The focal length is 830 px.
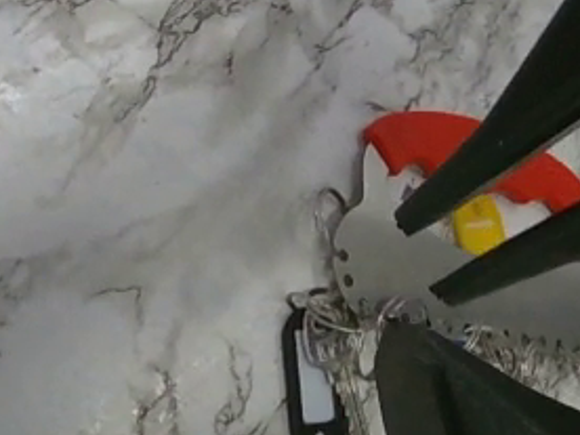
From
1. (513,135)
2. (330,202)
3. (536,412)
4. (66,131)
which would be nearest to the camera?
(536,412)

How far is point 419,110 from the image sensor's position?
1.064 feet

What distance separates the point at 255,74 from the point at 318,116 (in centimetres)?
2.8

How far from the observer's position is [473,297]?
0.209 meters

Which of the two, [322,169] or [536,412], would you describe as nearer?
[536,412]

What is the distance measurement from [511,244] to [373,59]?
13.7cm

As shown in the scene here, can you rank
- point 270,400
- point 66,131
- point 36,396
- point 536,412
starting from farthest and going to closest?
point 270,400
point 66,131
point 36,396
point 536,412

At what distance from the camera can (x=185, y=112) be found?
26.0cm

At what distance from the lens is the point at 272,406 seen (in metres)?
0.259

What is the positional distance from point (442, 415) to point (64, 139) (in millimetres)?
152

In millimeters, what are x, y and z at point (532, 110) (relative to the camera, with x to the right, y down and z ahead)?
(49, -22, 178)

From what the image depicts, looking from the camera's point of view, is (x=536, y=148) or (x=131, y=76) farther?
(x=131, y=76)

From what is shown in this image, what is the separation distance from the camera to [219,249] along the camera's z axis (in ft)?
0.847

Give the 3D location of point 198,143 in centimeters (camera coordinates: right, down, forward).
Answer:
(-2.9, -2.3, 26.1)

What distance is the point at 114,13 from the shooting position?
0.825ft

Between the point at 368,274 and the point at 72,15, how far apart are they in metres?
0.128

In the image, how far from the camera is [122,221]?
240 mm

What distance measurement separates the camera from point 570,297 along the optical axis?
1.071ft

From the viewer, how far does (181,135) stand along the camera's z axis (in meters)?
0.258

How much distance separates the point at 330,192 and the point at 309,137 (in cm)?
2.0

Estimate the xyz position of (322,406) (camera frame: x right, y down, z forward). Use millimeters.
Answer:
(10, 61, 270)

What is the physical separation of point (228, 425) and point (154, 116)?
9.7 centimetres

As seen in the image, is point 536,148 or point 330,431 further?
point 330,431
